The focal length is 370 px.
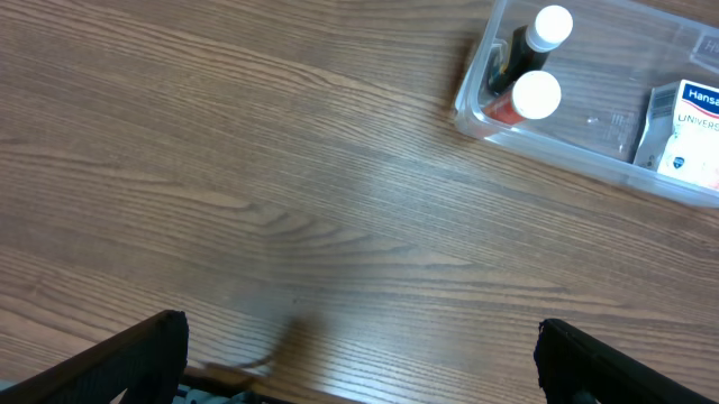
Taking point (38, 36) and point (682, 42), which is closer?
point (682, 42)

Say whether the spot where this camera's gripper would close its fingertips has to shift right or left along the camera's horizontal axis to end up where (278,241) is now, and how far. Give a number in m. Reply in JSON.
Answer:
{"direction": "left", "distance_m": 0.090}

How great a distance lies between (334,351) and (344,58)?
323mm

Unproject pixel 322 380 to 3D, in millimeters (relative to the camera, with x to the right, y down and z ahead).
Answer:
(-42, 198, 404)

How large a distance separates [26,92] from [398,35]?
16.27 inches

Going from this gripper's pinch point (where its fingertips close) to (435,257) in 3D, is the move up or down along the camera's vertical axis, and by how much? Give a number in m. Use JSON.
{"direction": "down", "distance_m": 0.026}

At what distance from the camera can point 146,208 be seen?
1.311 feet

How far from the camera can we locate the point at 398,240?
0.402 metres

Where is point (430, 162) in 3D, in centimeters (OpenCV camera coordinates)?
(7.7, -4.5, 40.1)

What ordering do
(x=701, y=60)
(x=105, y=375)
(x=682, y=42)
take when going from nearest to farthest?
(x=105, y=375), (x=682, y=42), (x=701, y=60)

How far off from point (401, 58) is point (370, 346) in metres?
0.319

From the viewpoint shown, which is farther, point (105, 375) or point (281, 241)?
point (281, 241)

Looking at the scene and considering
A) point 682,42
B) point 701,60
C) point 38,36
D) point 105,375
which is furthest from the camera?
point 38,36

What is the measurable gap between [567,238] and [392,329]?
21.9cm

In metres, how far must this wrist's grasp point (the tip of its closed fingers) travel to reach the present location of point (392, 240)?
0.309

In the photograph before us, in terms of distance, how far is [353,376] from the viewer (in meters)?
0.404

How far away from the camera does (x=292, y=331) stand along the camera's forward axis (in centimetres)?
40.2

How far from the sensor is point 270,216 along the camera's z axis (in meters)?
0.401

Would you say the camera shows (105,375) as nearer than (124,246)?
Yes

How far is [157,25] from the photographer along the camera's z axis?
39.7cm

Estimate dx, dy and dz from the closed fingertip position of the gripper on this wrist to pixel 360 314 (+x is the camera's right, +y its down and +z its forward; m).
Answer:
(0.000, 0.090, 0.308)

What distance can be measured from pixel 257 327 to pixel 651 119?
18.89 inches

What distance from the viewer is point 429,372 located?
1.327ft

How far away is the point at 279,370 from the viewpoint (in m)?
0.403

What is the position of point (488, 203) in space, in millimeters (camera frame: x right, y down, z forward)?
(140, 1, 403)

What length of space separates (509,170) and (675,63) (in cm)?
20.9

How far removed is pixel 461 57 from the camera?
0.400m
